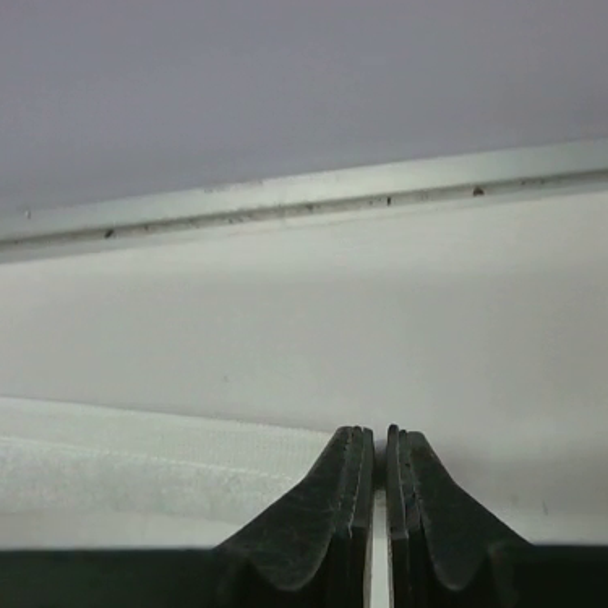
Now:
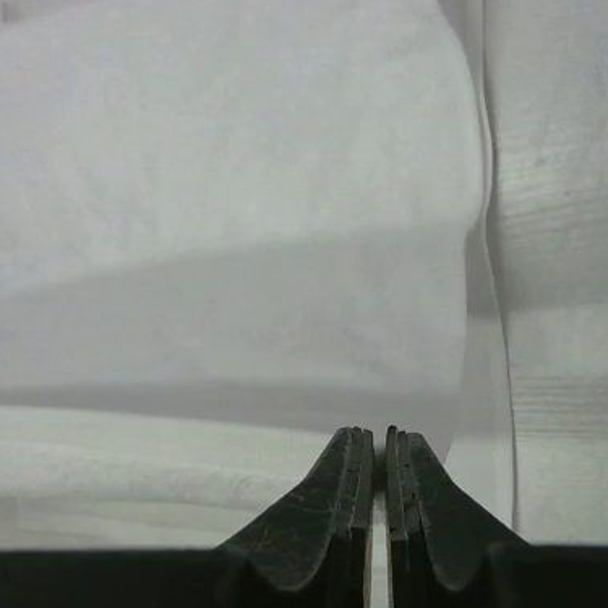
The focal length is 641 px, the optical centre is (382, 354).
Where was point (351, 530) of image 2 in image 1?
on the gripper
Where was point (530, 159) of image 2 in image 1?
out of view
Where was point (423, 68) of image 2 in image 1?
out of view
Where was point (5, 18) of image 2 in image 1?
out of view
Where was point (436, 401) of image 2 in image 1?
out of view
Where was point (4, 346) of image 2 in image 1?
out of view
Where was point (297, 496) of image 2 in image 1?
on the gripper
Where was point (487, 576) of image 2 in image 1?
on the gripper
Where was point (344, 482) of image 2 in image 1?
on the gripper
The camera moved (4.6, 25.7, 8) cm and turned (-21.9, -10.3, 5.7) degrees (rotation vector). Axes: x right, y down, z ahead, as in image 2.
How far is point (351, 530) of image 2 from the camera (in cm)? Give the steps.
Match in image 1: it moves with the camera, so can't triangulate
Depth ≈ 8.6 cm
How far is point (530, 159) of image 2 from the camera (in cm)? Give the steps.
Match in image 1: out of view, so can't triangulate
Depth ≈ 28.3 cm
